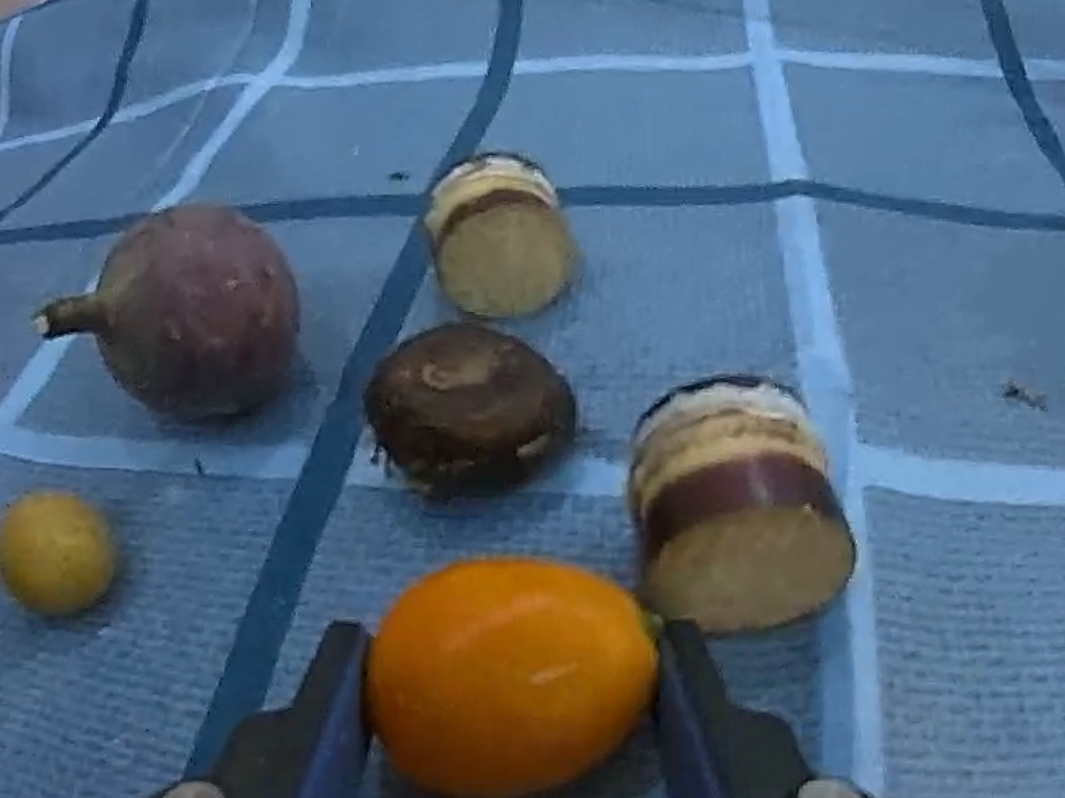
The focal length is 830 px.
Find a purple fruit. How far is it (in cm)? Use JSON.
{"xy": [188, 315], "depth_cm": 15.9}
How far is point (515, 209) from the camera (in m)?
0.181
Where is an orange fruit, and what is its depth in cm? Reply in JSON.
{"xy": [511, 674], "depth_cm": 10.2}
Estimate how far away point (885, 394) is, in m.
0.161
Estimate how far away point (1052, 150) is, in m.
0.230
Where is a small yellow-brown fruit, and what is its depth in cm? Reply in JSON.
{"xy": [53, 540], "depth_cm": 14.4}
